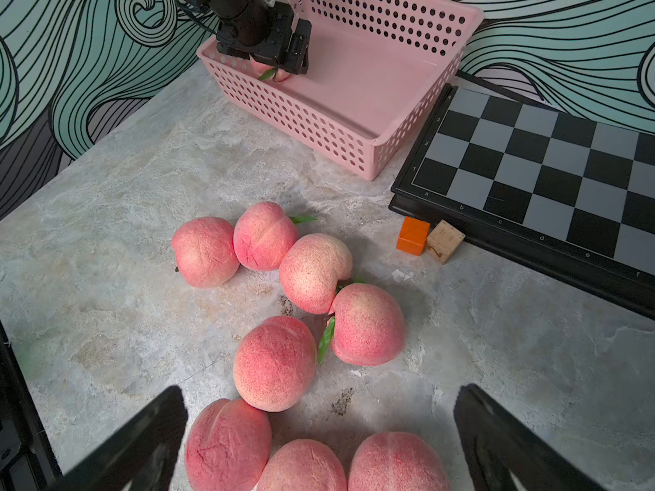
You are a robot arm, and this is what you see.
Should someone behind the camera, looking the same way, grab the chessboard near (577,195) with their right or left hand to avoid reaching across their body?
Right.
Between the claim that the peach near (274,370) is further left than the tan cube near (446,237) and the claim that the tan cube near (446,237) is further left than the peach near (274,370), which is correct, the second claim or the first claim?
The first claim.
Putting the small orange cube near (413,234) into the spot the peach near (274,370) currently occupies means moving it which way in the image, right or left?
Left.
Suppose the picture is drawn on a screen starting at its top row. Which shows up first, the tan cube near (446,237) or the peach near (274,370)?
The tan cube.
